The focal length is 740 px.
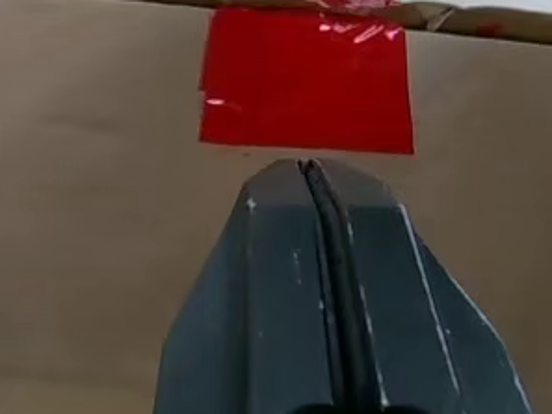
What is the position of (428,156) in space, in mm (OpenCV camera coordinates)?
(27, -9, 132)

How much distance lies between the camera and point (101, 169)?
4.96 inches

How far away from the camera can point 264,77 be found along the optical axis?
141 mm

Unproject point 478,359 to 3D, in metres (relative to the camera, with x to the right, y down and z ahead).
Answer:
(0.017, 0.013, 0.063)

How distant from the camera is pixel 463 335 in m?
0.06

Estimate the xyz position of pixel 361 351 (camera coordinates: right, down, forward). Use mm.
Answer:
(7, 12, 61)

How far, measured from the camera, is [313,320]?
64 millimetres

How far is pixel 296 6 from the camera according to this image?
0.15m

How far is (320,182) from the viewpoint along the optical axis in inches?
3.18

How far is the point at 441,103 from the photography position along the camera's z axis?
14.1 centimetres

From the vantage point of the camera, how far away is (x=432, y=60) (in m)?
0.15

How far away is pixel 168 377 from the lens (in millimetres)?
64
